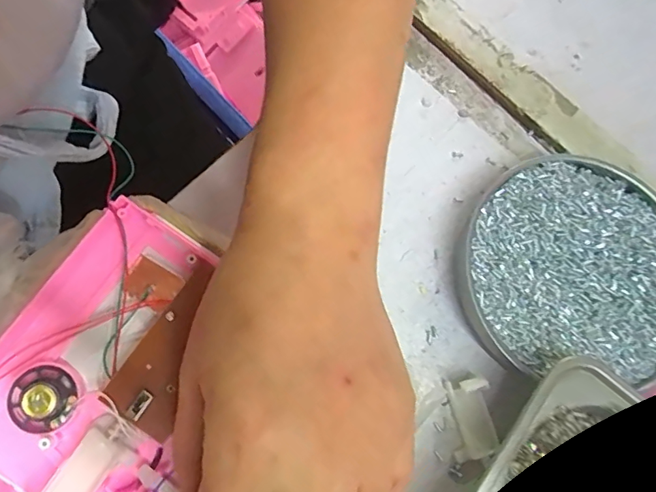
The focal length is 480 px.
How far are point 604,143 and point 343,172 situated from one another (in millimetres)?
220

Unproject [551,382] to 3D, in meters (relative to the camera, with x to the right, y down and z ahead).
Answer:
(0.109, 0.067, 0.243)

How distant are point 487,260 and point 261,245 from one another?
0.161 m

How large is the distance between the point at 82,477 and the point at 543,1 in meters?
0.392

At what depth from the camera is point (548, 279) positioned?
0.928 feet

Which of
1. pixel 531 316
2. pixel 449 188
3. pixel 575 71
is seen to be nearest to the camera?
pixel 531 316

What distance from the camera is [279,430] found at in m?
0.135

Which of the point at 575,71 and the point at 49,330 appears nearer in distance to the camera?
the point at 49,330

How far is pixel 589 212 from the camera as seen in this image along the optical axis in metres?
0.292

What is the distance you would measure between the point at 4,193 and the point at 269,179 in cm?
18.9

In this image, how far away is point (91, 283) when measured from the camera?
22.0cm

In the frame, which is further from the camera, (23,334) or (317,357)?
(23,334)

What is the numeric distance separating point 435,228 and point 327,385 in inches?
6.76

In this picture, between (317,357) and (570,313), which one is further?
(570,313)

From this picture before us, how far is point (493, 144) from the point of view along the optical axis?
31.9cm

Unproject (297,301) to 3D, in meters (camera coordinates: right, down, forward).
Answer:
(-0.010, 0.018, 0.159)

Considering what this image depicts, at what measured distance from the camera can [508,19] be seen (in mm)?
329

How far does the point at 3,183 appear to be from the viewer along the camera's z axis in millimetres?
269

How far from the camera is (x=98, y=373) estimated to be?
21.7 cm

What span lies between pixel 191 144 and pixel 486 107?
24.1 centimetres

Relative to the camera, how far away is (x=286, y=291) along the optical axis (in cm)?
16.0

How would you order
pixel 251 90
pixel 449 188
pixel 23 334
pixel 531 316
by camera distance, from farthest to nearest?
pixel 251 90, pixel 449 188, pixel 531 316, pixel 23 334

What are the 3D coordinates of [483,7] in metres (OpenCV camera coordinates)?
(0.104, -0.160, 0.330)
